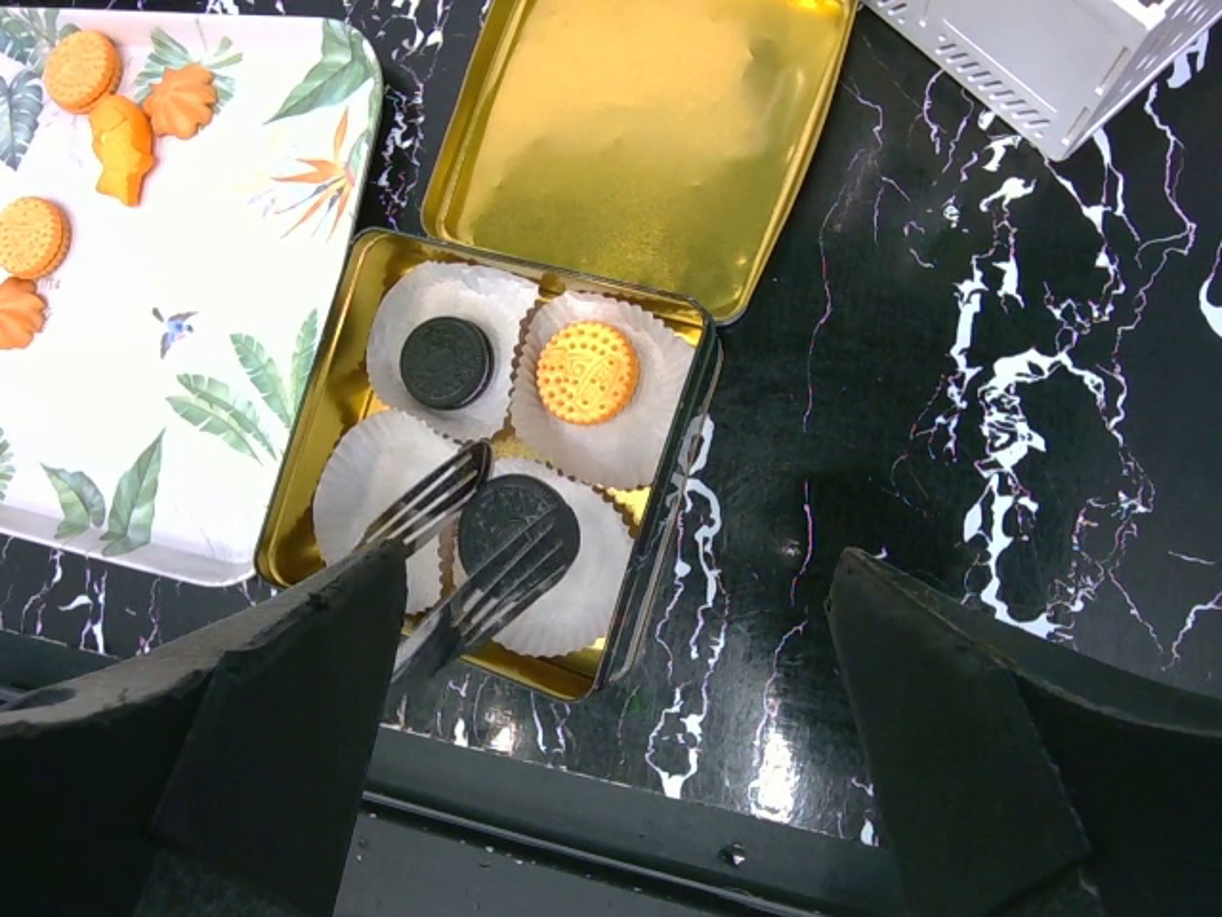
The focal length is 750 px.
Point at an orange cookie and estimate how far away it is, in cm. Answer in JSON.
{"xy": [587, 373], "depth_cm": 34.1}
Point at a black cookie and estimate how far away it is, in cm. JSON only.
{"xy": [447, 352], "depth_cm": 35.8}
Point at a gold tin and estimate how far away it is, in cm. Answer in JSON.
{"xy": [631, 138], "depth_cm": 36.2}
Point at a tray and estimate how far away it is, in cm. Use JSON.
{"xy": [146, 425], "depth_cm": 41.3}
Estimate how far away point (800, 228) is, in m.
0.340
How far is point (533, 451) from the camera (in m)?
0.334
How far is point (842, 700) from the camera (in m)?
0.319
